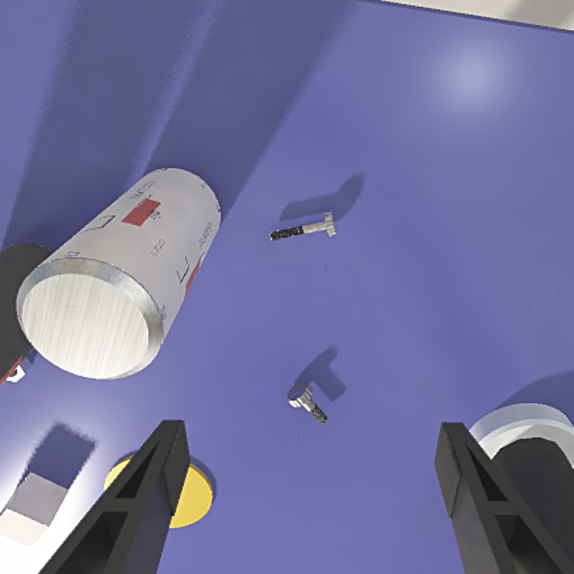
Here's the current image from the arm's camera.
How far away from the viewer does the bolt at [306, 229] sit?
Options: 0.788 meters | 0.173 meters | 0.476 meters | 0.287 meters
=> 0.287 meters
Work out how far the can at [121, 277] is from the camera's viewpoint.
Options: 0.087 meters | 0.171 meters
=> 0.171 meters
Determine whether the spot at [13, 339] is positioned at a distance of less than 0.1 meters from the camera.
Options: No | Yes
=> No
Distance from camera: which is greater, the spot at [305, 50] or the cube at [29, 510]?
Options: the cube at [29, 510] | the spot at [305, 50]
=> the cube at [29, 510]
